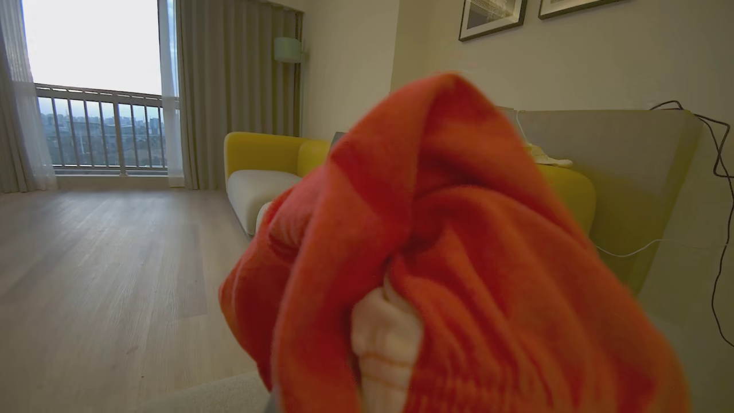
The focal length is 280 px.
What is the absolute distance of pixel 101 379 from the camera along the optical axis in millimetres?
739

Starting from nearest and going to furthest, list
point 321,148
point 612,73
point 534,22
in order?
point 612,73 < point 534,22 < point 321,148

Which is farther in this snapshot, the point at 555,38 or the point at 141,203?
the point at 141,203

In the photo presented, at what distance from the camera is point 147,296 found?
112.4cm

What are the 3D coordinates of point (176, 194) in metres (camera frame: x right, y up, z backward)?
(-1.809, 0.114, -2.692)

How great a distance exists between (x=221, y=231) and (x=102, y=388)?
1.228 metres

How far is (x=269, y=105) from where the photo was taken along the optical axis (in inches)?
128.07

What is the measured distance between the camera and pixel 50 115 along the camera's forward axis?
236.9 centimetres

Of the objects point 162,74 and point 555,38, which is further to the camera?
point 162,74

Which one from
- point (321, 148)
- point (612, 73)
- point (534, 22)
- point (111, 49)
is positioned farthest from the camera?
point (111, 49)

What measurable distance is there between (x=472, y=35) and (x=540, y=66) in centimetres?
46.0

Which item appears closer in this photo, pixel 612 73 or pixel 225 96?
pixel 612 73

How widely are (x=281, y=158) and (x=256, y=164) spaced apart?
0.758 ft

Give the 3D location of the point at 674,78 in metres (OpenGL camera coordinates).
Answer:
(1.023, 0.424, -0.889)

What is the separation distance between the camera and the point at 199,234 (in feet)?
5.905

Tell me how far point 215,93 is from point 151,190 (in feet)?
3.831

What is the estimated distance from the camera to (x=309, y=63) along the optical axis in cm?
305.8

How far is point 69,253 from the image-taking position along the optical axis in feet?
4.593

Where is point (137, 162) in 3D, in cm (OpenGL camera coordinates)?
(-230.2, 43.8, -280.5)

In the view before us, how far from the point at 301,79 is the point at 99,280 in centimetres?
281.8

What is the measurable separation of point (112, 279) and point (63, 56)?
247.5 centimetres

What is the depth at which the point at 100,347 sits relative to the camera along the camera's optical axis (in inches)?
33.22

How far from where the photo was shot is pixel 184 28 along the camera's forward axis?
264.5 centimetres
